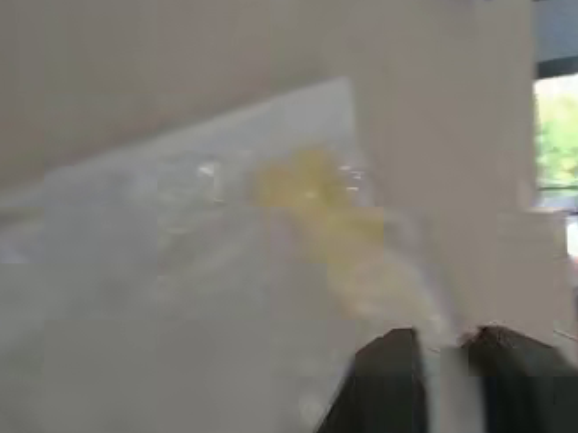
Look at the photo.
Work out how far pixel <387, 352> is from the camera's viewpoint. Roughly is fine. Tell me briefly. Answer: Around 9 cm.
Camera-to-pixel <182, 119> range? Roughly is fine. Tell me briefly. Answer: Roughly 20 cm from the viewpoint.
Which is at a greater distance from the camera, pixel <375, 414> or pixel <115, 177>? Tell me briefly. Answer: Looks like pixel <115, 177>.
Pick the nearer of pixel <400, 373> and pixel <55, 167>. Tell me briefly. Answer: Pixel <400, 373> is nearer.
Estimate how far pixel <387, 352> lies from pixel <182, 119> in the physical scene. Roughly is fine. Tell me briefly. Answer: It's about 13 cm.
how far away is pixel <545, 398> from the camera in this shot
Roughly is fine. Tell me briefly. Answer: Pixel <545, 398> sits about 7 cm away.
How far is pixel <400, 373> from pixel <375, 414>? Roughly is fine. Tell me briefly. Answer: About 1 cm.
